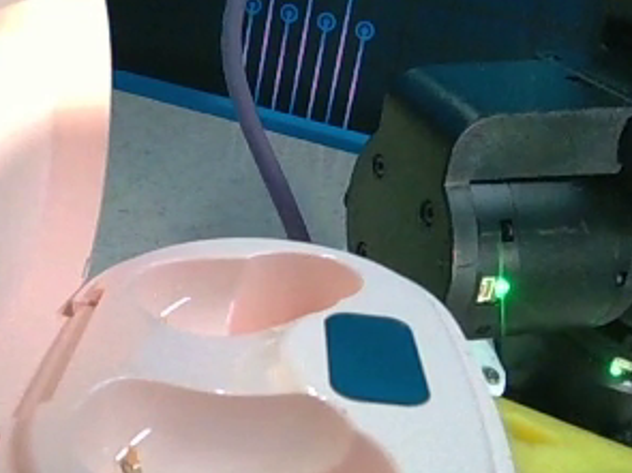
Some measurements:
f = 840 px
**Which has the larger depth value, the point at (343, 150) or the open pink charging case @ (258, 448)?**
The point at (343, 150)

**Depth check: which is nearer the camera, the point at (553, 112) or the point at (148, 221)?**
The point at (553, 112)

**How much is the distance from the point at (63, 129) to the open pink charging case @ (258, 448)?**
Approx. 4.6 centimetres

